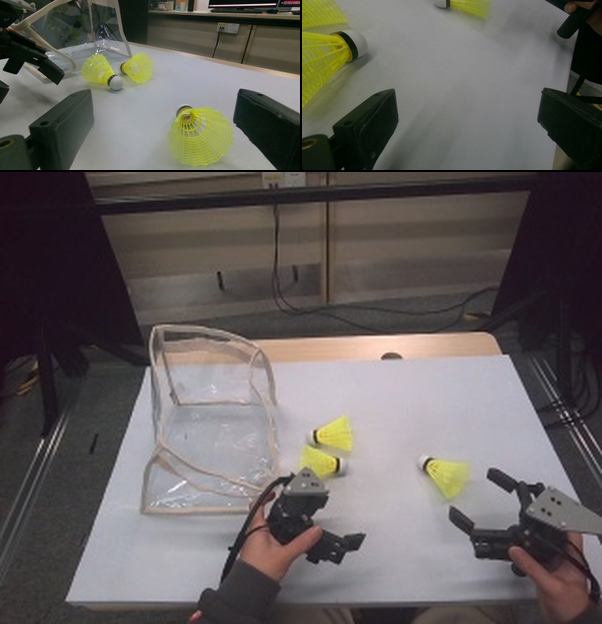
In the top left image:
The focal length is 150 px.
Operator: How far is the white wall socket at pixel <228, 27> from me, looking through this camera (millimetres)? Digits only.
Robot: 1314
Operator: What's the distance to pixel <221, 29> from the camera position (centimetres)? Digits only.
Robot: 135.1
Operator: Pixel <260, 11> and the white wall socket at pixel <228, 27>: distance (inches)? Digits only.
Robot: 11.2
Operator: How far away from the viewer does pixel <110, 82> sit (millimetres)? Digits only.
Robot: 287
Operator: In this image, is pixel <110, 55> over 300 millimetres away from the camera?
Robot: Yep.
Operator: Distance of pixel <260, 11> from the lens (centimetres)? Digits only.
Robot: 127.1
